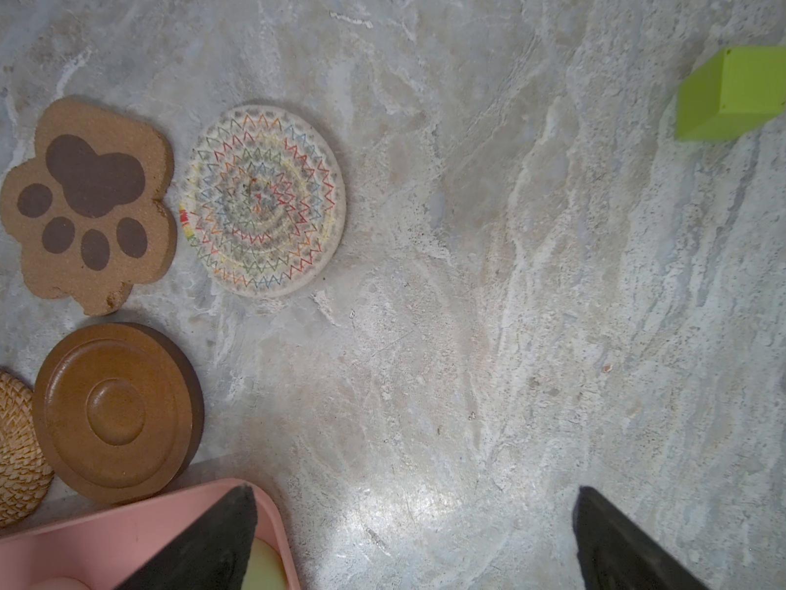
[request] To slide the wooden disc to the horizontal centre of the photo, which way should it move, right or left?
[reply] right
[request] Scanning the gripper right-to-left across the camera view, does it line up with the wooden disc after or before crossing where it is now?
[reply] after
